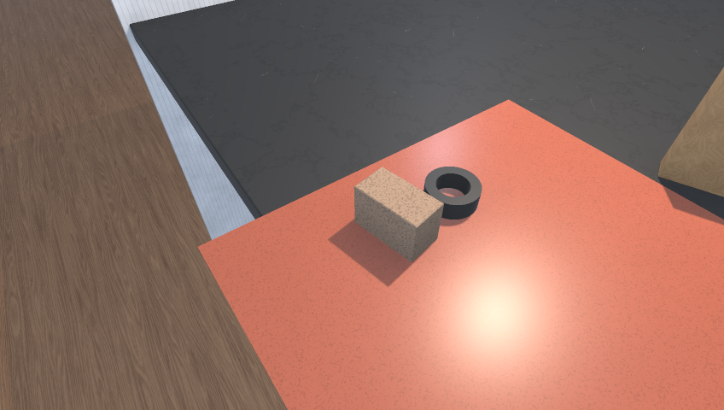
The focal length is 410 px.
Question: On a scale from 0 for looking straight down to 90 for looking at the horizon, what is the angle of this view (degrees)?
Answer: about 44°

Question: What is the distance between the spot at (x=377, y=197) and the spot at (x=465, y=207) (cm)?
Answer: about 8.7 cm

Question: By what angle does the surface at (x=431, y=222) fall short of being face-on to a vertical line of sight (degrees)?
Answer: about 90°

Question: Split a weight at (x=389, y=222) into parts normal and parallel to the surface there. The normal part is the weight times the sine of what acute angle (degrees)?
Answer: about 0°

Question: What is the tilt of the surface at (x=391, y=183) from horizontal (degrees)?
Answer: about 0°

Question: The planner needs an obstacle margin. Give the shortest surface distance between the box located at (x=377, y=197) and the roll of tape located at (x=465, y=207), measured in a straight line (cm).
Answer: about 2.2 cm

